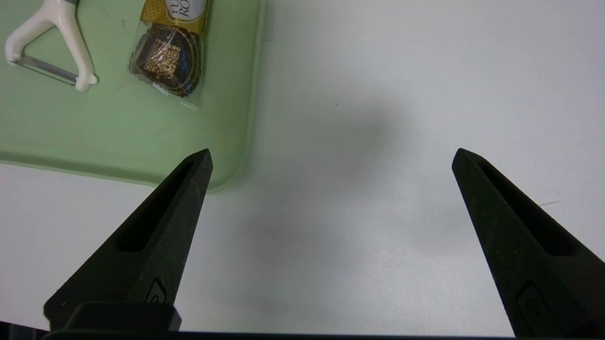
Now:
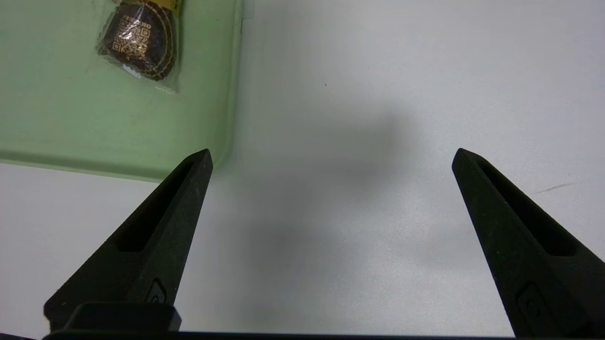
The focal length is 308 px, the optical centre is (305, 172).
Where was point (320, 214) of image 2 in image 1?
[327, 216]
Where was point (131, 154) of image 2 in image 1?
[156, 161]
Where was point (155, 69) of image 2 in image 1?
[181, 86]
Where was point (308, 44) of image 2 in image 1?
[318, 65]
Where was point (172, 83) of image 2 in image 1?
[196, 99]
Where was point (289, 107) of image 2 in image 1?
[300, 121]
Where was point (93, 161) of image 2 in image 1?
[121, 166]
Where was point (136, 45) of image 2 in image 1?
[166, 66]
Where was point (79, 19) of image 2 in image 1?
[111, 38]
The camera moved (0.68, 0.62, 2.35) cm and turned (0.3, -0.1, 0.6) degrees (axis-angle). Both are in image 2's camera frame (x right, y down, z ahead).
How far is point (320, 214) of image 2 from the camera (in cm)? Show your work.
Match in image 1: (327, 216)
Lens distortion: small
Without the rotation = (327, 216) rotated by (-0.3, 0.1, -0.6) degrees = (328, 217)
Parallax in x = 328 − 320 = 8 px, too small to triangulate
Depth by eye ≈ 20.4 cm
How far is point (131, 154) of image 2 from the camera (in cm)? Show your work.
Match in image 1: (156, 161)
Lens distortion: small
Without the rotation = (156, 161) rotated by (-0.3, 0.1, -0.6) degrees = (157, 164)
Parallax in x = 157 − 131 = 26 px
Pixels from centre = 157 − 305 = -148 px
Depth = (focal length × move right − pixels from centre × move ahead) ÷ parallax = (308 × 0.68 − (-148) × 2.35) ÷ 26 = (209.44 − (-347.8)) ÷ 26 = 557.24 ÷ 26 = 21.4 cm
